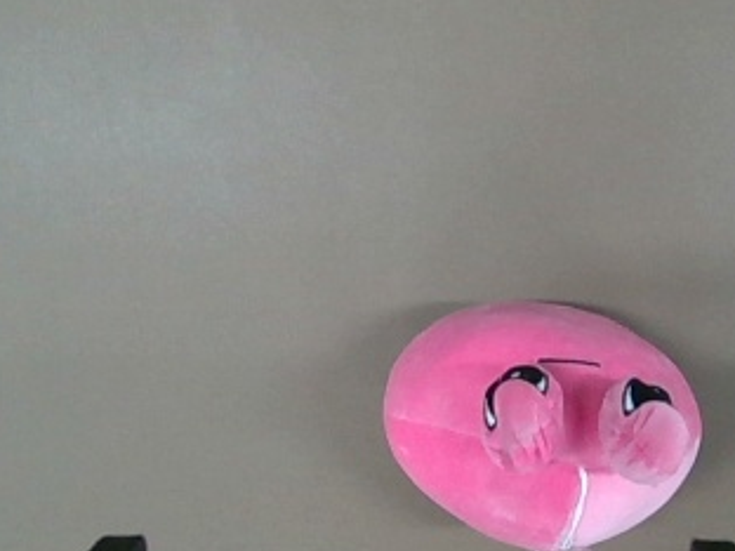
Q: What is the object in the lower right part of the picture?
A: A pink plush toy
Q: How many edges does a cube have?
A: A cube has twelve edges.
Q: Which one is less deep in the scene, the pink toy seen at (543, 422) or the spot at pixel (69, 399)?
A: the pink toy seen at (543, 422)
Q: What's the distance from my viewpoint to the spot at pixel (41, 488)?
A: 66.9 cm
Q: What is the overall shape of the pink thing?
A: It is a rounded oval.
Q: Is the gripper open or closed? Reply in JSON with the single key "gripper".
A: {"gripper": "open"}
